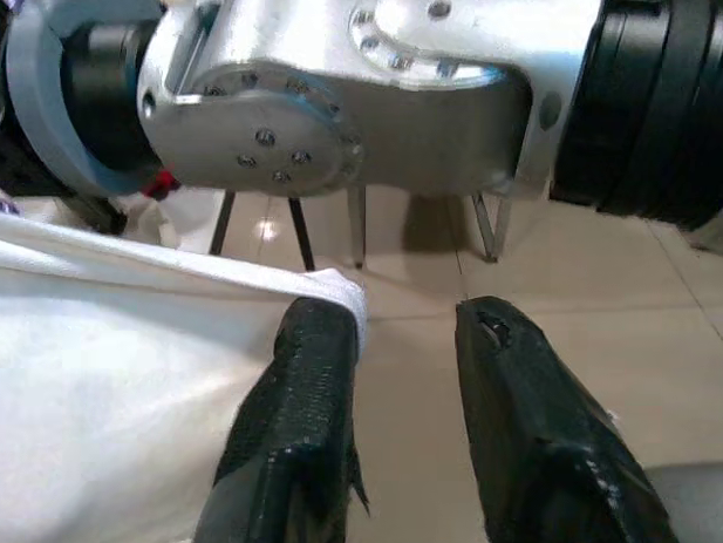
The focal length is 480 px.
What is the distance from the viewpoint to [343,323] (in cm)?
8.9

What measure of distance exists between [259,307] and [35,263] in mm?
56

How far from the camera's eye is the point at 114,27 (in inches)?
5.83

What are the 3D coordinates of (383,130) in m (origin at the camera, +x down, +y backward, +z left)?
(-0.039, -0.131, -0.006)

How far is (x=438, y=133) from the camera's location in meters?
0.127

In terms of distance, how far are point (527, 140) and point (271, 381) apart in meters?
0.094

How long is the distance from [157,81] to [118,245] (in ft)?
0.181

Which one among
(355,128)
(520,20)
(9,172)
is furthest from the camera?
(9,172)

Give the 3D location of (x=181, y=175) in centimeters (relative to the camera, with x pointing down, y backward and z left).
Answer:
(-3.2, -15.8, 6.0)

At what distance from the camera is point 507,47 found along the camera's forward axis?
110mm

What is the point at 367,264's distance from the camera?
1121 mm

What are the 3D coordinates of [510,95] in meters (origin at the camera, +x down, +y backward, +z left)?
(-0.043, -0.117, -0.037)

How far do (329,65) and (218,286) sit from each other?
61 mm

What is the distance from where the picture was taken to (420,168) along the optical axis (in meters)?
0.141

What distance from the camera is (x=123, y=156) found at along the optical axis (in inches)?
6.25

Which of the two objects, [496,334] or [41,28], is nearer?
[496,334]

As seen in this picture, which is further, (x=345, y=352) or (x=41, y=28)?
(x=41, y=28)

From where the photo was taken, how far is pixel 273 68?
12.1cm

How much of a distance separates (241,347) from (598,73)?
10.7 centimetres

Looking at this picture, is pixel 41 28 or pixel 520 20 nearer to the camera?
pixel 520 20

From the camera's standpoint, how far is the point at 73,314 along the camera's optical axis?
11.3cm

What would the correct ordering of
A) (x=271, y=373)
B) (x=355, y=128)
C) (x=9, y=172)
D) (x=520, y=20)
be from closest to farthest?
1. (x=271, y=373)
2. (x=520, y=20)
3. (x=355, y=128)
4. (x=9, y=172)

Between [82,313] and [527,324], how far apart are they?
100mm
